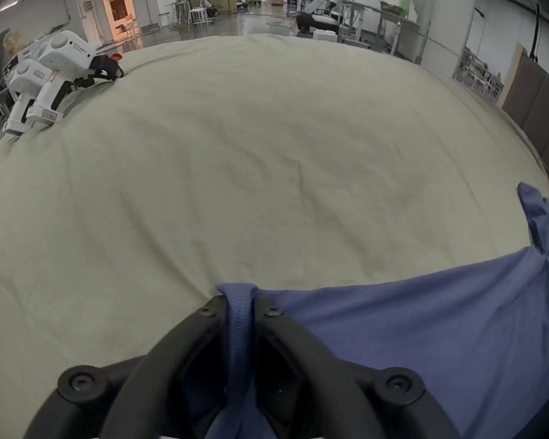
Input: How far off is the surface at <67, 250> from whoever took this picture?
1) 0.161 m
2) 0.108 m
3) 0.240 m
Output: 2
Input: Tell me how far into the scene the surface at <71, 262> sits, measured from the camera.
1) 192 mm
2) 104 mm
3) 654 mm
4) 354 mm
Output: 2
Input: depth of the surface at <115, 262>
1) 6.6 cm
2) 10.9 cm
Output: 2
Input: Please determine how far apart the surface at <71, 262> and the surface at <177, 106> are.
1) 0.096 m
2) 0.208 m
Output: 2
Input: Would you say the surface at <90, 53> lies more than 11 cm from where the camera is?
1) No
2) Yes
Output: 2
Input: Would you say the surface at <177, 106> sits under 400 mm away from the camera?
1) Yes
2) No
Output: 1
